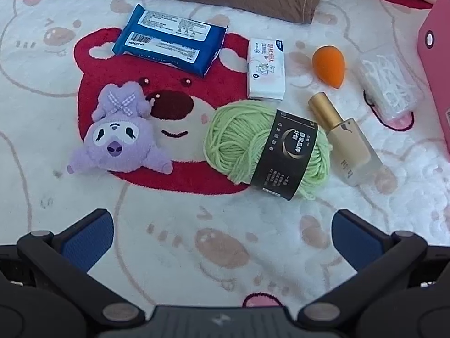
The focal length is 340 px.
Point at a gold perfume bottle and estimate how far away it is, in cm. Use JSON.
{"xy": [357, 161], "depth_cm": 34.5}
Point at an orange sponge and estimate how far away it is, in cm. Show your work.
Position in the image: (329, 61)
Endpoints: (328, 45), (328, 85)
Size in the image = 85 - 45 = 40 px
Physical size ≈ 4.8 cm
Distance from the camera = focal length * physical size / size in the image = 340 * 4.8 / 40 = 40.8 cm
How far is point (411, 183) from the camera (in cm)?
35.1
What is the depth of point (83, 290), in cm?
6.6
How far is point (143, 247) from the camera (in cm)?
31.9
